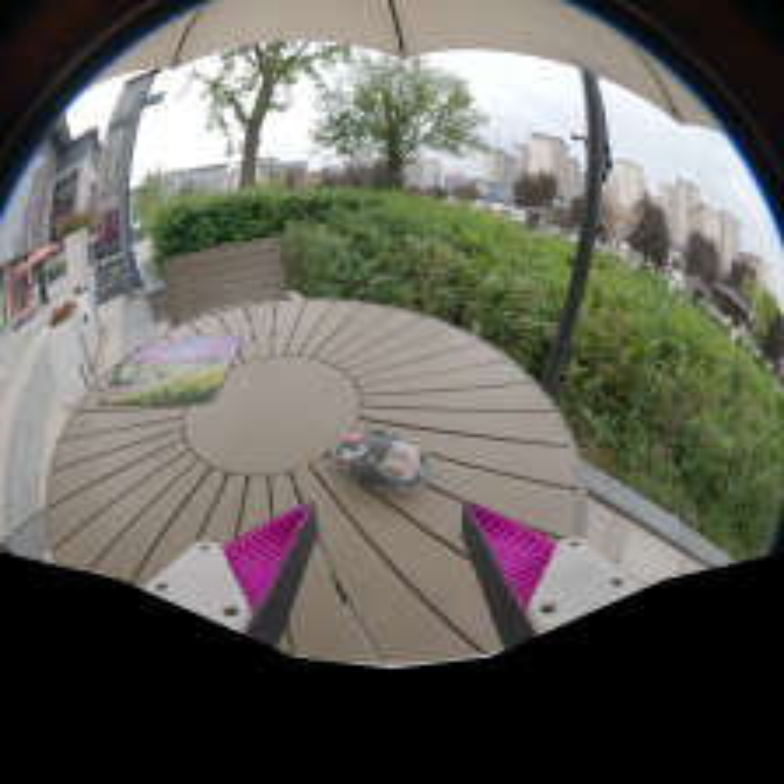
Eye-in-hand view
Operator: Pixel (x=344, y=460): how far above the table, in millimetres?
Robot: 17
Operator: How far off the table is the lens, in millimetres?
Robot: 253
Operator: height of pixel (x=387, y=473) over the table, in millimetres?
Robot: 24
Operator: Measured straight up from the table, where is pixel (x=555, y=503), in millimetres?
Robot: 0
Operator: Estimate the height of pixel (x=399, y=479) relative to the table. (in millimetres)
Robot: 22
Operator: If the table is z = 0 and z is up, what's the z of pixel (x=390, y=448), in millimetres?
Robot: 32
